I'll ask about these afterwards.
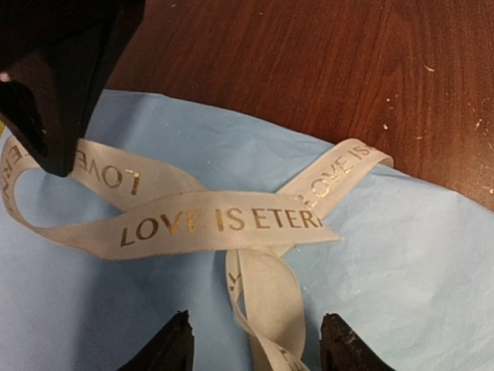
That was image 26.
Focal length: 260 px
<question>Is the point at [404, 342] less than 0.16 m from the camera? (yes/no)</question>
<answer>yes</answer>
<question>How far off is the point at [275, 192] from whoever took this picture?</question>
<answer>0.131 m</answer>
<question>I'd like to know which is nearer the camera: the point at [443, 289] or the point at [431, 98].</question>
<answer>the point at [443, 289]</answer>
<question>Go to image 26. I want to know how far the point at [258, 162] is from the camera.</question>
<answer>0.143 m</answer>
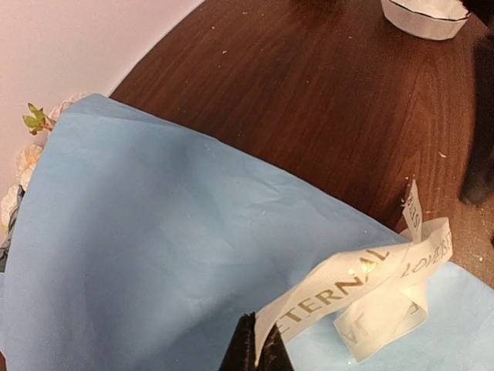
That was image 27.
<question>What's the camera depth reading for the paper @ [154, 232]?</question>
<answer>0.147 m</answer>
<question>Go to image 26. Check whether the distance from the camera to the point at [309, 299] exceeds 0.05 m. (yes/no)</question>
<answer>yes</answer>
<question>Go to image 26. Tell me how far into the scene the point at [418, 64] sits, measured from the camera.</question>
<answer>0.156 m</answer>
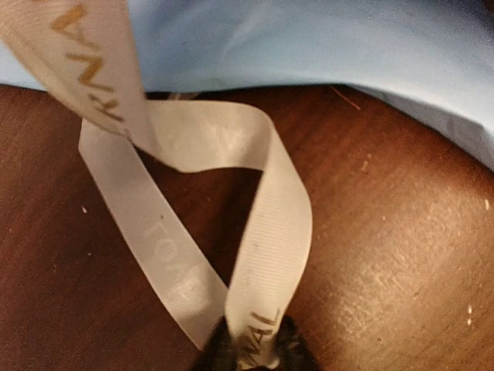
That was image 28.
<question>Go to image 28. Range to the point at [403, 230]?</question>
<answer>0.093 m</answer>
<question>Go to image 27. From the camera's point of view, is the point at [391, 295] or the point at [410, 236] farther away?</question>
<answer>the point at [410, 236]</answer>
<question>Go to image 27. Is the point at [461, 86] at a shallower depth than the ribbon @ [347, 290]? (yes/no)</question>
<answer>no</answer>
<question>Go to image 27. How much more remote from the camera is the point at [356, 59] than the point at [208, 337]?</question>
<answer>0.142 m</answer>
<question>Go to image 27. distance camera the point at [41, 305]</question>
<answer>0.101 m</answer>
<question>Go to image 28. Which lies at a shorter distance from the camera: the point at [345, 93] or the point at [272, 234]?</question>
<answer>the point at [272, 234]</answer>
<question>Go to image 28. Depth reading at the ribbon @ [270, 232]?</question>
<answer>0.079 m</answer>
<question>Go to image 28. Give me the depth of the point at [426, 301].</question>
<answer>0.089 m</answer>
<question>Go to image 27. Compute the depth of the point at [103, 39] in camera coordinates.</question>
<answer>0.329 m</answer>
